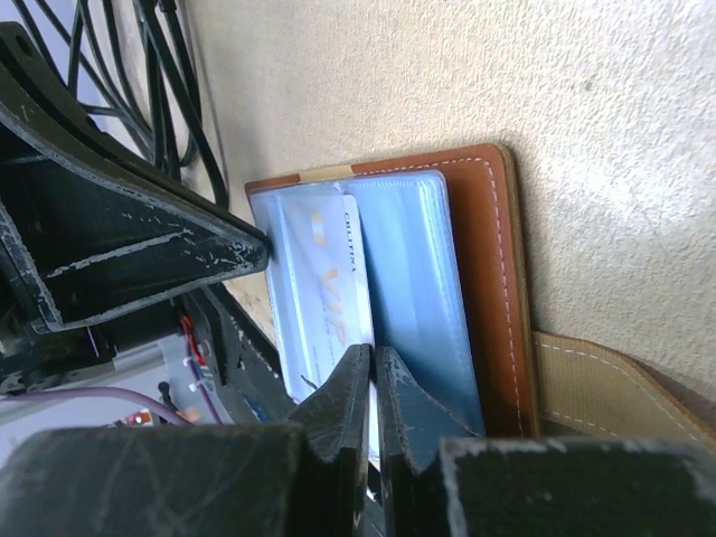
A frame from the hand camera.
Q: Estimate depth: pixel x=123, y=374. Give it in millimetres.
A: about 691 millimetres
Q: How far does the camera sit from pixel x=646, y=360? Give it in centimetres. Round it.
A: about 9 centimetres
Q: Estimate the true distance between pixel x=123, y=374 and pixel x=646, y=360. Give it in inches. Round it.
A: about 29 inches
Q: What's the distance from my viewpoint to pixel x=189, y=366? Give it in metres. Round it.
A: about 0.52 metres
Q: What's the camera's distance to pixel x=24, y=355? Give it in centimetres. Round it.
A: about 34 centimetres
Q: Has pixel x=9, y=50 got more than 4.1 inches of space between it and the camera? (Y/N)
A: Y
